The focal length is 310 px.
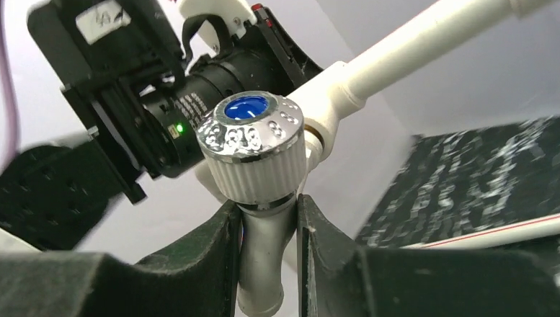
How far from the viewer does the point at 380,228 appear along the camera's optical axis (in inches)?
26.34

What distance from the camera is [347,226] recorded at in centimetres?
78.0

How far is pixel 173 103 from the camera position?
192mm

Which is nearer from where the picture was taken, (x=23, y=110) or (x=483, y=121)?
(x=23, y=110)

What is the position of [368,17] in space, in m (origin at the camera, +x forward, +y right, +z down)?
(0.721, 0.205, -0.326)

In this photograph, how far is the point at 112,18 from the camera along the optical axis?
17.5 cm

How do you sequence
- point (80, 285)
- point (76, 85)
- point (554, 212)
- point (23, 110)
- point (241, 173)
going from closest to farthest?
point (80, 285)
point (241, 173)
point (76, 85)
point (554, 212)
point (23, 110)

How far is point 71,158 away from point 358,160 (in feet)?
2.329

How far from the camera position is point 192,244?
86 mm

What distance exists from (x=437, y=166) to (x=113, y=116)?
0.691 m

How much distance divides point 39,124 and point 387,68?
0.558 m

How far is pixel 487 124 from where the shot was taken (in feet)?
2.281

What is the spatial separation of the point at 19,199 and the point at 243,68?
159 millimetres

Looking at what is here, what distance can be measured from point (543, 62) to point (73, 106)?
713 mm

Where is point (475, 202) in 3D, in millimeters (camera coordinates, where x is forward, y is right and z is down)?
(548, 351, 80)

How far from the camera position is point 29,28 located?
0.179 m

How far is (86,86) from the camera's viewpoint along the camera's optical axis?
0.183 metres

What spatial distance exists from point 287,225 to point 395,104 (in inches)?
32.16

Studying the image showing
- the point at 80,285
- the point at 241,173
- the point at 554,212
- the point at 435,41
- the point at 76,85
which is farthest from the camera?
the point at 554,212

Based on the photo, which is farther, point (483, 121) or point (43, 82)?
point (483, 121)

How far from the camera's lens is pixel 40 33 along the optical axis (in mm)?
179

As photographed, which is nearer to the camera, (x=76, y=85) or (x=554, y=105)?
(x=76, y=85)

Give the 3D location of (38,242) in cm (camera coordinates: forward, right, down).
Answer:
(18.6, -14.3, 5.0)
